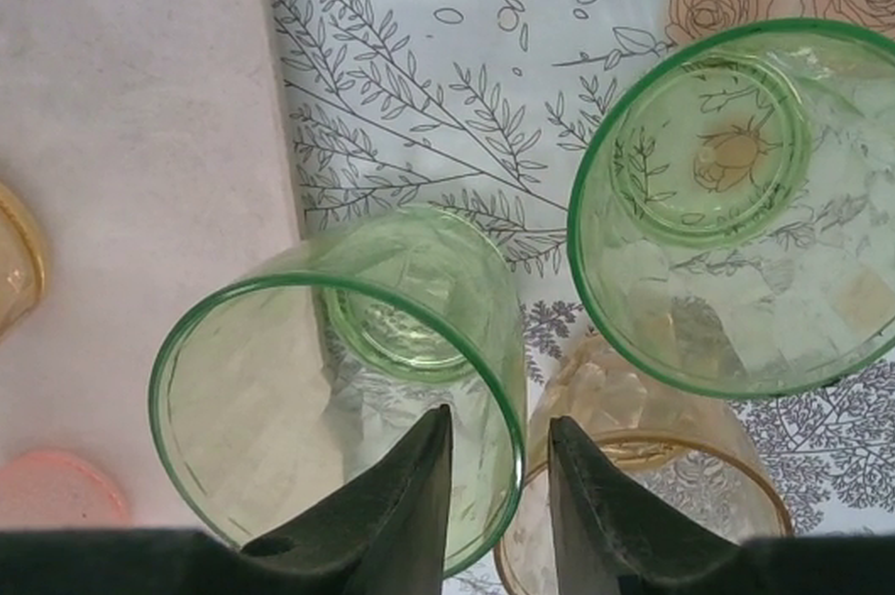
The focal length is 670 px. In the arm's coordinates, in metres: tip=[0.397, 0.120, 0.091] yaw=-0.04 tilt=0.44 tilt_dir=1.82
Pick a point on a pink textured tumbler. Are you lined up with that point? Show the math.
Pink textured tumbler: at (48, 489)
Spot straight below the gripper: (530, 315)
Gap right in the image ≈ -0.180 m
Gap up in the image ≈ -0.076 m
Image right, in the arm's axes = (cos(yaw), sin(yaw)) = (cos(-0.04), sin(-0.04)) = (0.999, -0.040)
Image up, in the arm's axes = (-sin(yaw), cos(yaw)) = (0.040, 0.999)
Move = gap right · image right + gap up · image up = -0.180 · (0.999, -0.040) + (-0.076) · (0.040, 0.999) = (-0.183, -0.069) m
Target = tip + move = (0.397, 0.120) + (-0.183, -0.069) = (0.214, 0.051) m
Distance to move = √((-0.183)² + (-0.069)²) = 0.196 m
Lined up (within 0.02 m)? 0.196 ≥ 0.02, so no
